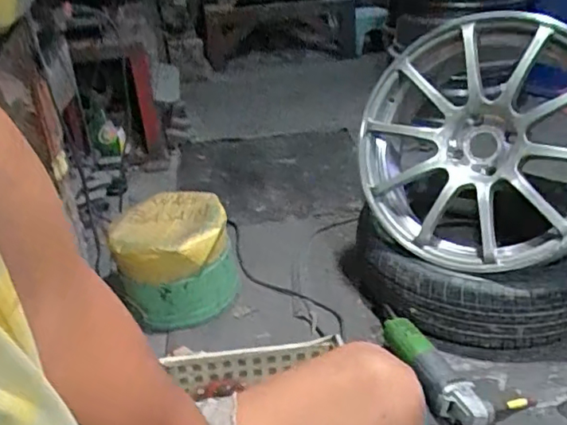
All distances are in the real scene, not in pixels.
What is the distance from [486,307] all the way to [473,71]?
1.487 feet

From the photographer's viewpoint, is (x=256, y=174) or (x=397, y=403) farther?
(x=256, y=174)

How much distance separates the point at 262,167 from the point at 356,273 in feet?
2.36

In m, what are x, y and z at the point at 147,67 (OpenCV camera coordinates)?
(-0.425, -0.454, 1.760)

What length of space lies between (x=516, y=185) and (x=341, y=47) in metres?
1.97

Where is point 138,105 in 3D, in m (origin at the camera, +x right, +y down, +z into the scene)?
(-0.453, -0.335, 1.763)

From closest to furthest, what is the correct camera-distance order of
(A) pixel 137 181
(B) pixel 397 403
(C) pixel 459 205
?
(B) pixel 397 403 < (C) pixel 459 205 < (A) pixel 137 181

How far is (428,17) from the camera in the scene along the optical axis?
81.71 inches

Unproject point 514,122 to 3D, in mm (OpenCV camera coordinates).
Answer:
(443, -172, 1083)

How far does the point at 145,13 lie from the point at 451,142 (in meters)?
1.09

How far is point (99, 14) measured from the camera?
1.47 m

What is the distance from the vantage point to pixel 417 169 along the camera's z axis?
1.16 metres

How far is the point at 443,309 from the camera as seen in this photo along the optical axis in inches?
41.35

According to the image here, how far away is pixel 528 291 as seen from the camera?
3.302ft

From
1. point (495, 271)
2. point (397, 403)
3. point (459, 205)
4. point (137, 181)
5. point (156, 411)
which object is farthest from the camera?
point (137, 181)

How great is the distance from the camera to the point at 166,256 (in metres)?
1.08

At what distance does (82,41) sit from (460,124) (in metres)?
1.01

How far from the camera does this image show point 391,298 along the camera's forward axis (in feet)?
3.71

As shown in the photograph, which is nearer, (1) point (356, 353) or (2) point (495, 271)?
(1) point (356, 353)

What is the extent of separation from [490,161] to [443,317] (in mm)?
313

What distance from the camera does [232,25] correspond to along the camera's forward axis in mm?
2648

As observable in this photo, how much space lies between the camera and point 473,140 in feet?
3.78

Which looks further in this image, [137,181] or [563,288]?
[137,181]
